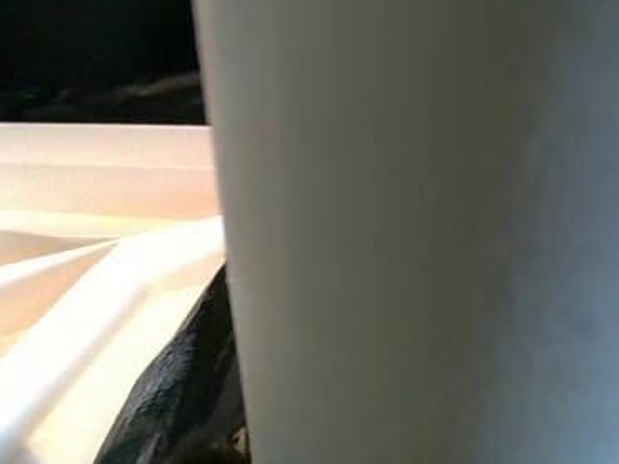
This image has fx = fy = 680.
the spot at (297, 199) z distance from camera:
2.2 in
the spot at (488, 354) depth estimate:
2.1 in
true distance the spot at (297, 199) to the spot at (274, 60):
0.4 in
the spot at (604, 199) range from camera:
1.9 in
